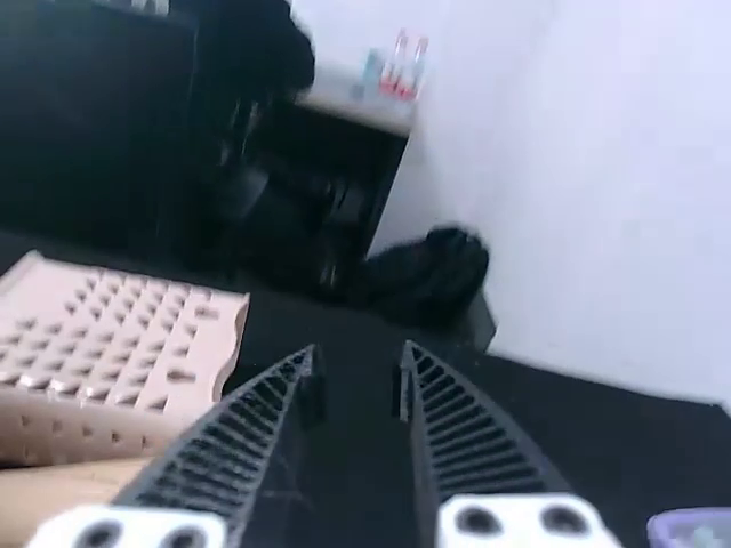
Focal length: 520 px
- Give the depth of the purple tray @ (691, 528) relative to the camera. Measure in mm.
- around 389 mm
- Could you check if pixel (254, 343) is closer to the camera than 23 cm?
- no
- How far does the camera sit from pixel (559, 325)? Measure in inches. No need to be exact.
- around 36 in
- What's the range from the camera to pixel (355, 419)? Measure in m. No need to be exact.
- around 0.41 m
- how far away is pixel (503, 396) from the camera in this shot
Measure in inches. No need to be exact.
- around 19 in
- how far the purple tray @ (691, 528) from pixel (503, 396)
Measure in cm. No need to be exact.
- around 17 cm
